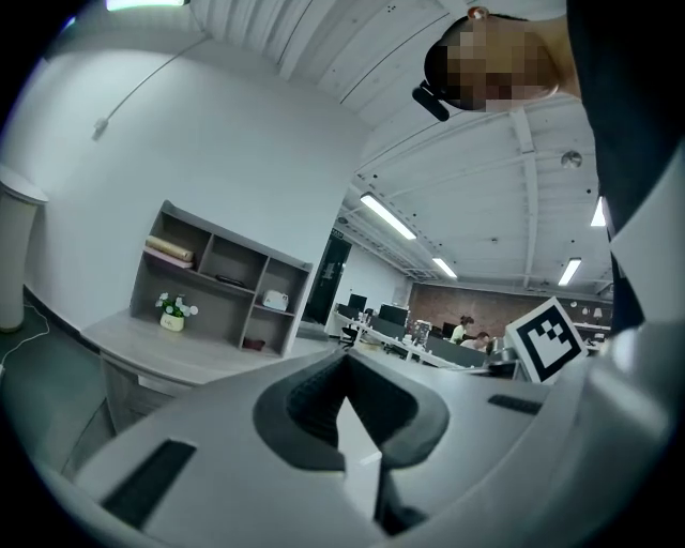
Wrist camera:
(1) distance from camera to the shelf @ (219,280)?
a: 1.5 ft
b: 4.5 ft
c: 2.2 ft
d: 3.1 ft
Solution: c
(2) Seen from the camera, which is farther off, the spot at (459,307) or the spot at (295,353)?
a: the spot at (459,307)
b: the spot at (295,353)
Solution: a
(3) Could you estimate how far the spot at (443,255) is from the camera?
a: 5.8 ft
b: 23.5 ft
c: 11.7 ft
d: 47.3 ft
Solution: c
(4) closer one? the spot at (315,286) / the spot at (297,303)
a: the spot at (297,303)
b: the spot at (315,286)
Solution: a
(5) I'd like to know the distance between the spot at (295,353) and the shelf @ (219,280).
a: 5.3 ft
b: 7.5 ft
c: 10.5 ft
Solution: b
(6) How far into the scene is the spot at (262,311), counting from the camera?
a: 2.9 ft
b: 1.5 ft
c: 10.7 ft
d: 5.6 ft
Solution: a
